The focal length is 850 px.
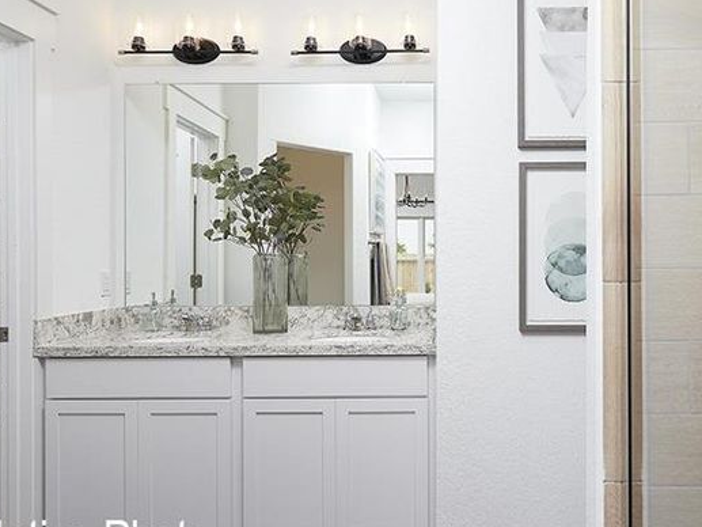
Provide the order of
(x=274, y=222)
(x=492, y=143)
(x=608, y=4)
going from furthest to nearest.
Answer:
(x=274, y=222)
(x=492, y=143)
(x=608, y=4)

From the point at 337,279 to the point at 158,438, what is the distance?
96 cm

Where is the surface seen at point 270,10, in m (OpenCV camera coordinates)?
(-0.34, -1.09, 3.68)

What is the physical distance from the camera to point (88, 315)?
137 inches

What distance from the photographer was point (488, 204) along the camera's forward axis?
2.87 m

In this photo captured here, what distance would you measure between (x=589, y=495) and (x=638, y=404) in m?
0.37

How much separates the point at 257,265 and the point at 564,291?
1.34m

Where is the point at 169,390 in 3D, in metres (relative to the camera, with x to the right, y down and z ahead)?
(-0.65, 0.46, 3.14)

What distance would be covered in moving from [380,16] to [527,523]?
7.03ft

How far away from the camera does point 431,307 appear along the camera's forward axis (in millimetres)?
3543

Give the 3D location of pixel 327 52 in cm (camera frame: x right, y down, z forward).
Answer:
(-9, -90, 361)

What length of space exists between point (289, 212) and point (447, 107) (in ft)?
3.18

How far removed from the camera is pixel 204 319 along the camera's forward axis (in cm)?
368

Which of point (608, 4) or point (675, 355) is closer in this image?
point (675, 355)

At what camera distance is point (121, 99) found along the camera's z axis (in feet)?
12.2

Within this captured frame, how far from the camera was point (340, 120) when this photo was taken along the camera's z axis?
3.62 m

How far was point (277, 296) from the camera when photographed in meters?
3.57

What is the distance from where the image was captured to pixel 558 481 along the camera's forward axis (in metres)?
2.86

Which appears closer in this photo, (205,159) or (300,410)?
(300,410)

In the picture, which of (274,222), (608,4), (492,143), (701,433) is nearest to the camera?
(701,433)

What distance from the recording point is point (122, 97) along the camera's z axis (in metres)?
3.71

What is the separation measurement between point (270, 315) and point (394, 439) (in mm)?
814
